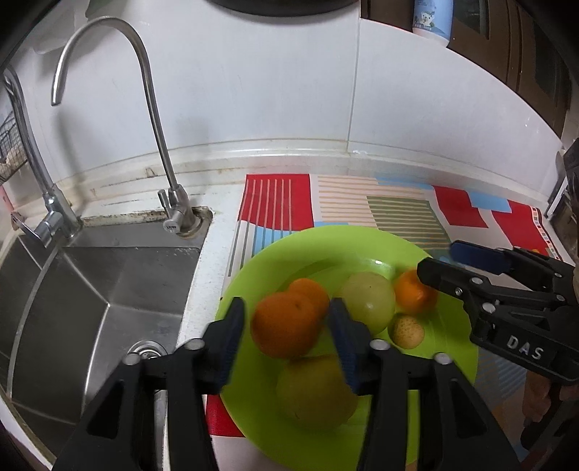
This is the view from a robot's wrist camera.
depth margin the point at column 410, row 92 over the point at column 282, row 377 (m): 0.103
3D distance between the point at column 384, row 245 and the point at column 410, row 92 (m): 0.222
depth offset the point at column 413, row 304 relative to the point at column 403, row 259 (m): -0.045
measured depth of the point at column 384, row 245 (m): 0.205
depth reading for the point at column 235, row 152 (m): 0.289
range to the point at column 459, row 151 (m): 0.270
